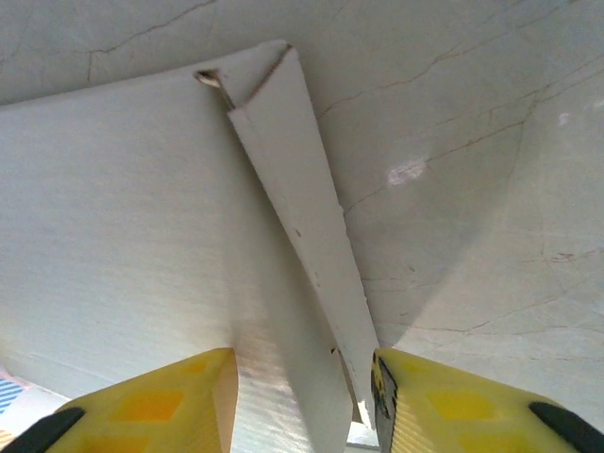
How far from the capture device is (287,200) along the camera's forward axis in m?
0.078

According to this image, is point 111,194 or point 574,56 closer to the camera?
point 574,56

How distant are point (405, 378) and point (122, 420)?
0.052 m

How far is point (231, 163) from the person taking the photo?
73 mm

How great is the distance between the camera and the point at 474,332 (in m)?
0.122

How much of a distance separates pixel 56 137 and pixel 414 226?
0.313ft

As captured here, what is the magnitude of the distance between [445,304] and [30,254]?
0.482ft

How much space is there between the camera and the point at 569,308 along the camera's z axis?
10.1 cm

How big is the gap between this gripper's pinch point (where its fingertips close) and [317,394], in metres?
0.020

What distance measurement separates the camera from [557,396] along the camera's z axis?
0.426 ft

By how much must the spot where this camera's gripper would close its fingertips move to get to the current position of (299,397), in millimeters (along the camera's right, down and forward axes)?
(-1, 11, 8)

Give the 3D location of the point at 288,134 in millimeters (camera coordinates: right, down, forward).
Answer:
(-2, -19, 76)

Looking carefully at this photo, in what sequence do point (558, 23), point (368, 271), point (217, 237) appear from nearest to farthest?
point (558, 23), point (217, 237), point (368, 271)

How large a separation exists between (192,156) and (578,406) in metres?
0.153

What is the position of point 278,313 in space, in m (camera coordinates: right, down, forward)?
(-0.004, 0.021, 0.089)

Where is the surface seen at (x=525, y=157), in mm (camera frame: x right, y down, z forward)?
(48, -15, 77)

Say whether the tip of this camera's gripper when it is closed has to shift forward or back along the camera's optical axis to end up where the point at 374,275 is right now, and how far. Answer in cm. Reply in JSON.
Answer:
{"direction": "forward", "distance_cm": 2.8}

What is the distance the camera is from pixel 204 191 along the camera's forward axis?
0.256 feet

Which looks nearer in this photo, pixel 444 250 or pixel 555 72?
pixel 555 72

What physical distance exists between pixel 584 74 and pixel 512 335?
0.271 ft

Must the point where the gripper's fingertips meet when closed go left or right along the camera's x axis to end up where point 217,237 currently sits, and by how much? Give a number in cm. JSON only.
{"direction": "left", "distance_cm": 1.9}

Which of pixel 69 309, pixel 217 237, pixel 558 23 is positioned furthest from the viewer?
pixel 69 309

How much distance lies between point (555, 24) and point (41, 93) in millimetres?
139

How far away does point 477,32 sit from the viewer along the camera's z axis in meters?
0.065

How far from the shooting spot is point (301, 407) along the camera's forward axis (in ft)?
0.337

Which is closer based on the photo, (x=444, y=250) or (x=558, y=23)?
(x=558, y=23)

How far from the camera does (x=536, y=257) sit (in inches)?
3.66
